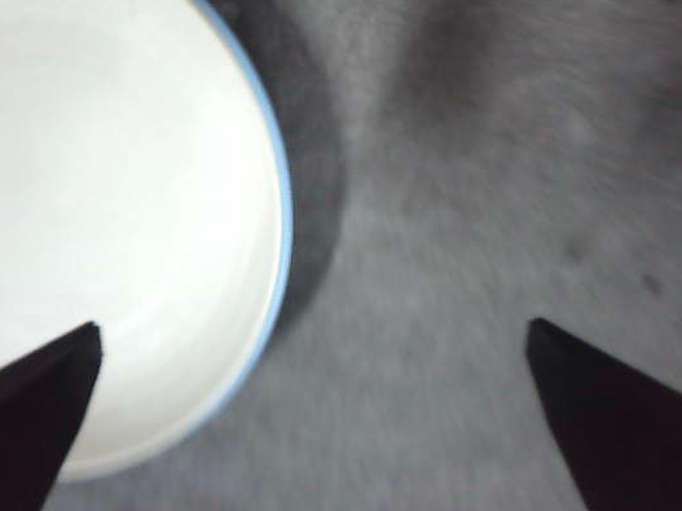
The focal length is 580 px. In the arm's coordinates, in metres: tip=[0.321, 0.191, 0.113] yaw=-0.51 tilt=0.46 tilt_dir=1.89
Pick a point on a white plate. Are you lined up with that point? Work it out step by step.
White plate: at (57, 173)
Going straight down, the gripper lands at: (398, 270)
Gap right in the image: about -0.129 m
Gap up in the image: about 0.031 m
Image right, in the arm's axes = (cos(yaw), sin(yaw)) = (cos(-0.51), sin(-0.51)) = (0.873, -0.488)
Image up, in the arm's axes = (-sin(yaw), cos(yaw)) = (0.488, 0.873)
Move = gap right * image right + gap up * image up = -0.129 * (0.873, -0.488) + 0.031 * (0.488, 0.873) = (-0.097, 0.090) m
New position = tip + move = (0.321, 0.191) + (-0.097, 0.090) = (0.224, 0.281) m
Length of the move = sqrt((-0.097)^2 + 0.090^2) = 0.132 m
Lined up (within 0.02 m)? 0.132 >= 0.02, so no
